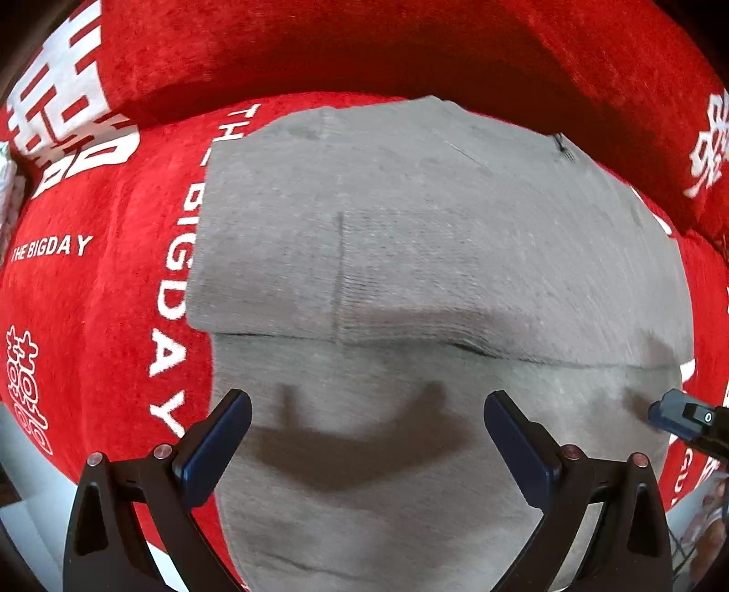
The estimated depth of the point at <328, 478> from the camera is 13 centimeters.
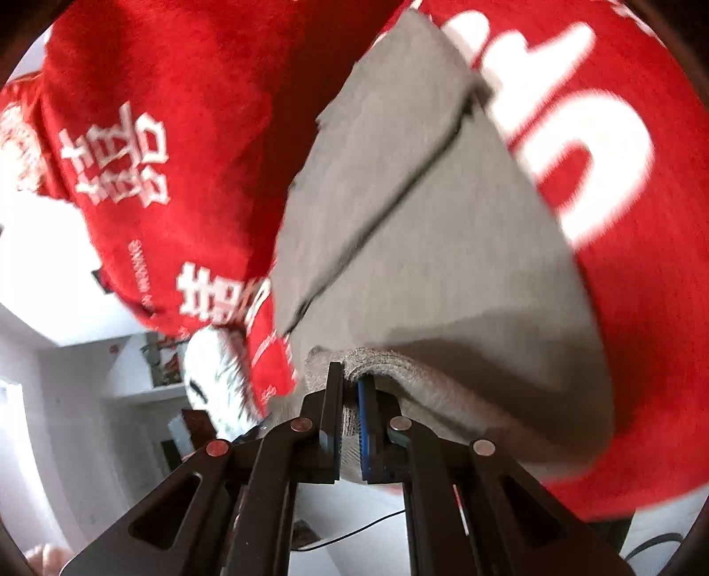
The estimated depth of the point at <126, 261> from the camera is 58 centimeters.
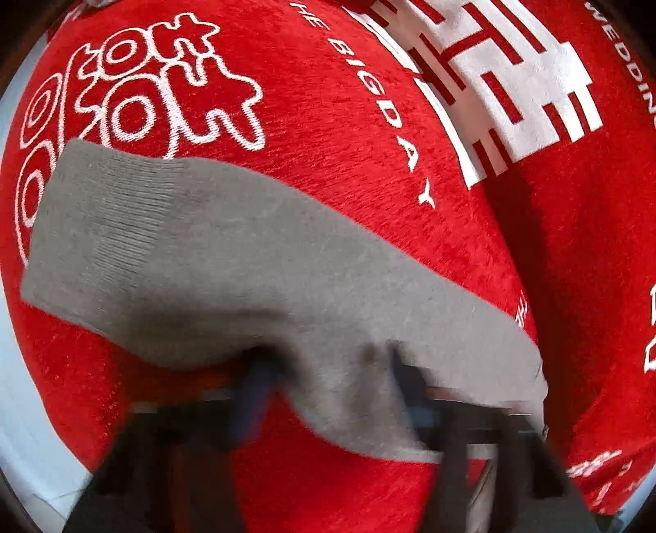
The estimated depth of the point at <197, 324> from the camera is 8 centimeters.
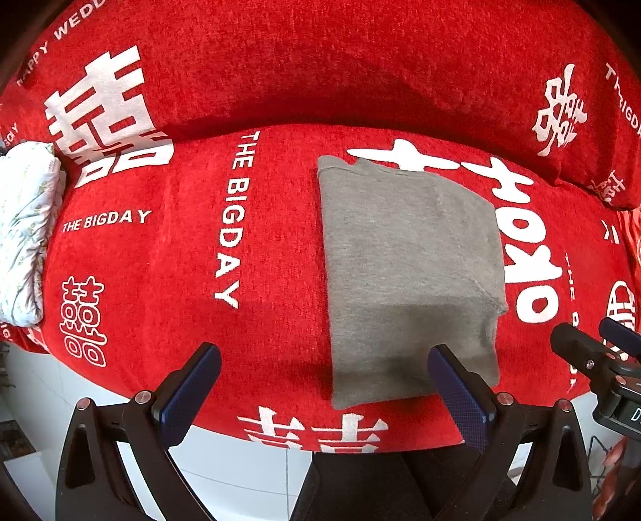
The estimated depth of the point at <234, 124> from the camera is 34 centimeters.
